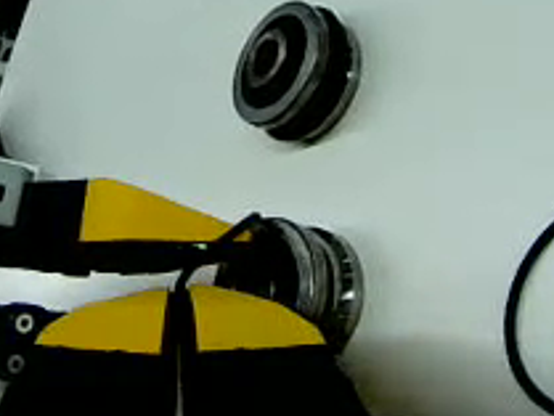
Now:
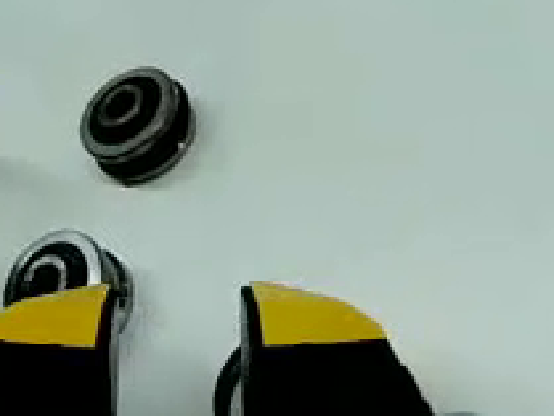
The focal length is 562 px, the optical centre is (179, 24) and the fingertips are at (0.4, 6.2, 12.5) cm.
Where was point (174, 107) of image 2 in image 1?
[324, 32]
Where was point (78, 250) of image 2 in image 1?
[276, 237]
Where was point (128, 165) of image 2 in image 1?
[300, 119]
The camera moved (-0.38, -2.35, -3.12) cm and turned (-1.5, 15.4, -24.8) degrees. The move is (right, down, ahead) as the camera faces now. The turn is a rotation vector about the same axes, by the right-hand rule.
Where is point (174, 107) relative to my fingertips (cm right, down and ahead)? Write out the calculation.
Match in image 1: (324, 32)
Lens distortion: small
With the camera's turn undone = (324, 32) rotated by (1.5, -15.4, 24.8) degrees = (161, 44)
Parallax in y = 44 - 107 = -63 px
Pixels from centre = 44 - 24 = 20 px
Depth = (focal length · move down - pixels from centre · move ahead) / parallax = (562 · (-2.35) - 20 · (-3.12)) / (-63) = (-1320.7 - (-62.4)) / (-63) = -1258.3 / (-63) = 20.0 cm
Right of the camera = (x - centre x) · depth / focal length = (174 - 179) · 20.0 / 562 = -0.2 cm
Down from the camera = (y - centre y) · depth / focal length = (107 - 24) · 20.0 / 562 = 3.0 cm
Offset = (right, down, depth) - fingertips = (-0.2, 3.0, 20.0) - (0.4, 6.2, 12.5) = (-0.6, -3.2, 7.5) cm
Is that point where the fingertips would close? no
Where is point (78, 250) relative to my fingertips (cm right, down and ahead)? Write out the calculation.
Match in image 1: (276, 237)
Lens distortion: too large to triangulate
Depth ≈ 16.6 cm
Right of the camera ≈ -3.2 cm
Down from the camera ≈ 7.2 cm
Offset = (right, down, depth) - fingertips = (-3.2, 7.2, 16.6) - (0.4, 6.2, 12.5) = (-3.6, 1.0, 4.1) cm
Is that point where the fingertips would close? no
